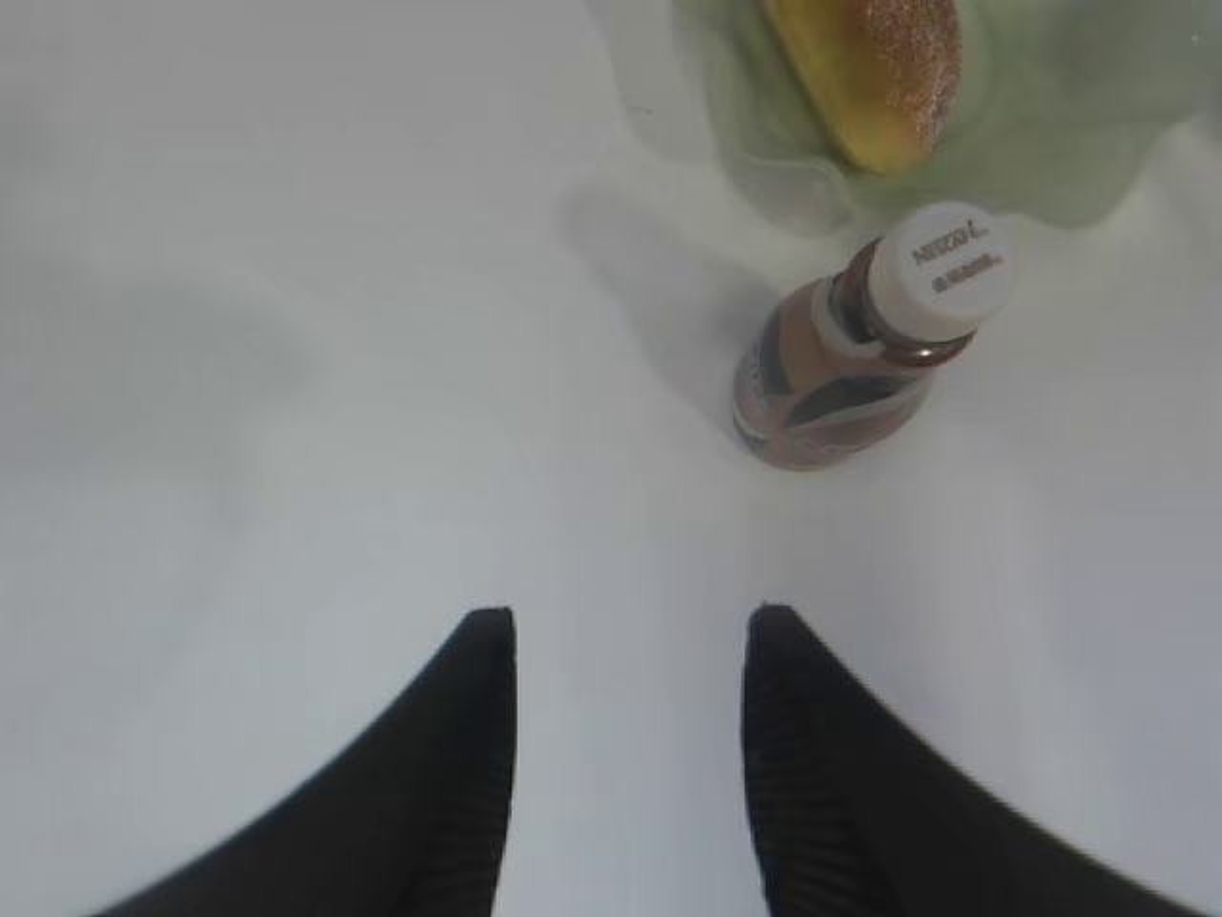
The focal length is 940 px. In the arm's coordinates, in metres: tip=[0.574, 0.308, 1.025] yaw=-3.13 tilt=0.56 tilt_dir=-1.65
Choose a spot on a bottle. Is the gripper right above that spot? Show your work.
Bottle: pixel (837, 371)
Spot straight below the gripper: (582, 633)
Gap right in the picture ≈ 0.071 m
Gap up in the picture ≈ 0.078 m
Picture right, in the arm's axes = (cos(yaw), sin(yaw)) = (cos(-3.13), sin(-3.13)) = (-1.000, -0.012)
Picture up, in the arm's axes = (-sin(yaw), cos(yaw)) = (0.012, -1.000)
Move = gap right × picture right + gap up × picture up = 0.071 × (-1.000, -0.012) + 0.078 × (0.012, -1.000) = (-0.070, -0.079) m
New position = tip + move = (0.574, 0.308) + (-0.070, -0.079) = (0.504, 0.229) m
Length of the move = √((-0.070)² + (-0.079)²) = 0.106 m
Lined up (within 0.02 m)? 0.106 ≥ 0.02, so no
